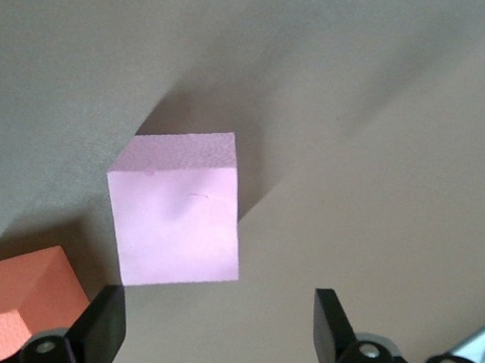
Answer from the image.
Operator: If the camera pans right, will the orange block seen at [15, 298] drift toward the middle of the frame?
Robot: no
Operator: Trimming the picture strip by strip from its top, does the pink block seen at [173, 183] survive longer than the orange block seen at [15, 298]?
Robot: no
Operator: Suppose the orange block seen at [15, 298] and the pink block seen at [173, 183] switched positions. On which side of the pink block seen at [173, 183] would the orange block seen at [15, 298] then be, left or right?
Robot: right
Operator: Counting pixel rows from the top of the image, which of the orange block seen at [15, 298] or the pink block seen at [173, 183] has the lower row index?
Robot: the pink block
